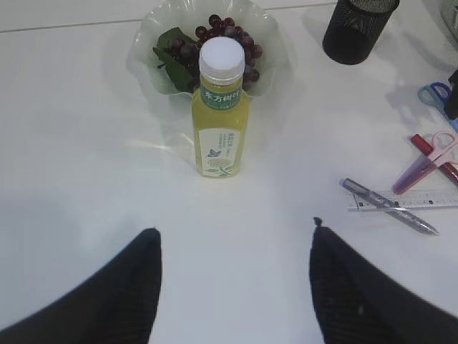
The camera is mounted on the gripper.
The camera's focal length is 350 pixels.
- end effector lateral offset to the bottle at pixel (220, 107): 0.012 meters to the left
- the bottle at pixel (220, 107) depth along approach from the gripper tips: 0.236 meters
